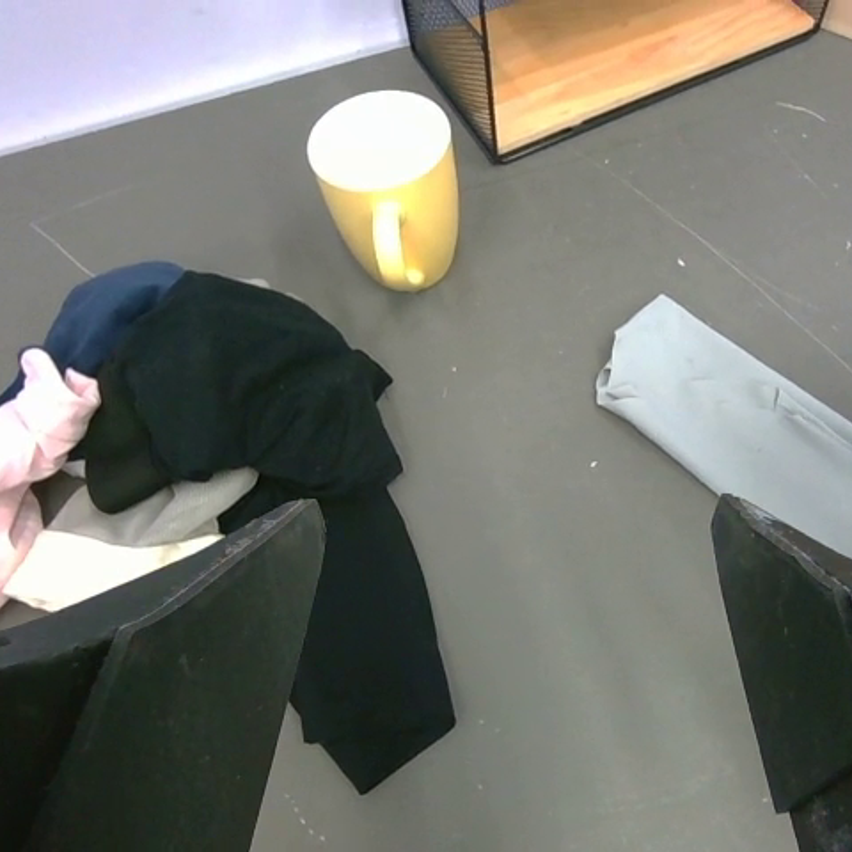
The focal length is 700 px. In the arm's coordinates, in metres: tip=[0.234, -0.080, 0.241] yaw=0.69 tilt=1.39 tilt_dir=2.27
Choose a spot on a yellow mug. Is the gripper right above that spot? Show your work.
Yellow mug: pixel (387, 187)
Where the gripper would land: (543, 690)
Gap right in the picture: about -0.074 m
Gap up in the picture: about 0.237 m
Picture right, in the arm's axes = (cos(yaw), sin(yaw)) = (cos(0.69), sin(0.69)) = (0.771, 0.637)
Picture up, in the arm's axes = (-sin(yaw), cos(yaw)) = (-0.637, 0.771)
Move = gap right * picture right + gap up * picture up = -0.074 * (0.771, 0.637) + 0.237 * (-0.637, 0.771) = (-0.208, 0.136) m
Goal = tip + move = (0.234, -0.080) + (-0.208, 0.136) = (0.026, 0.056) m
Distance to move = sqrt((-0.208)^2 + 0.136^2) = 0.249 m
Lined up (within 0.02 m)? 0.249 >= 0.02, so no
